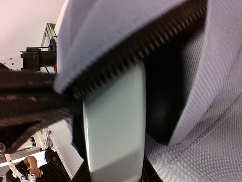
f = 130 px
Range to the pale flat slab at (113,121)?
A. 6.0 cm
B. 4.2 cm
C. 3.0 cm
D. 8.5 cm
A
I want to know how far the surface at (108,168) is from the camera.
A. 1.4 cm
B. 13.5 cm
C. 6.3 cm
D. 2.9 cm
C
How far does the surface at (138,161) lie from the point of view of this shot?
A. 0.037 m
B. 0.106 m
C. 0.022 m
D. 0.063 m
D
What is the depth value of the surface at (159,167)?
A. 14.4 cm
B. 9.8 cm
B
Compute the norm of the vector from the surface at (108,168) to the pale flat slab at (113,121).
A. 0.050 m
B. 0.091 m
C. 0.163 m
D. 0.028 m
D
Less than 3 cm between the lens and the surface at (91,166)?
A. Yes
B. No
B
